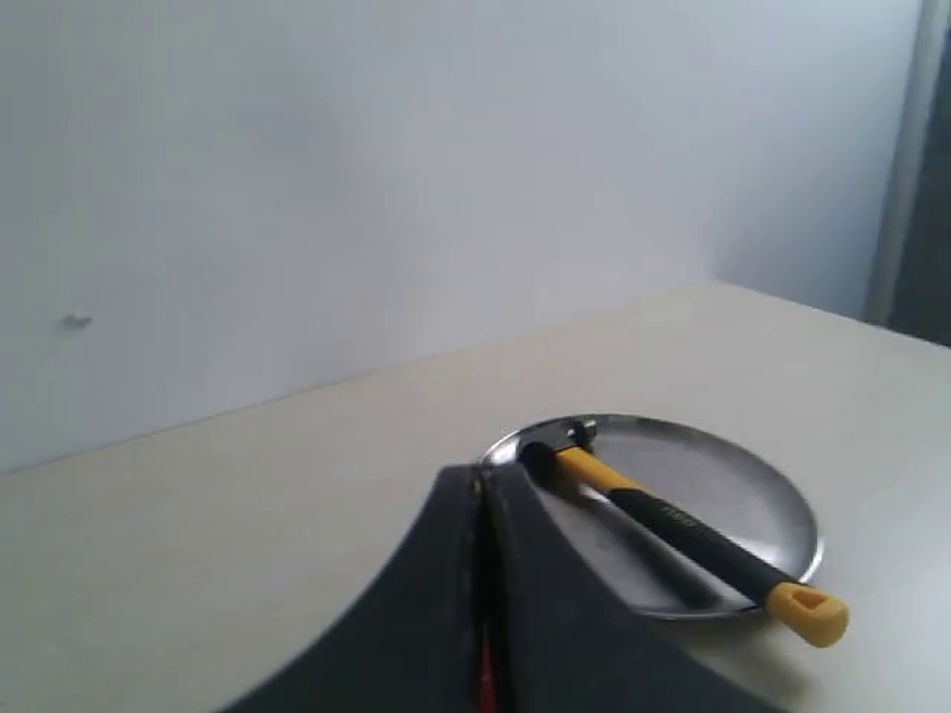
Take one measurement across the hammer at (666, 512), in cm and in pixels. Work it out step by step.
Real size: about 27.6 cm
Edges: (531, 431), (848, 622)
Size in the image = sqrt((848 - 531)^2 + (622 - 431)^2) = 370 px
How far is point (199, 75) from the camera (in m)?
0.591
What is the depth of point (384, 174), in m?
0.715
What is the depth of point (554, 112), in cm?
80.6
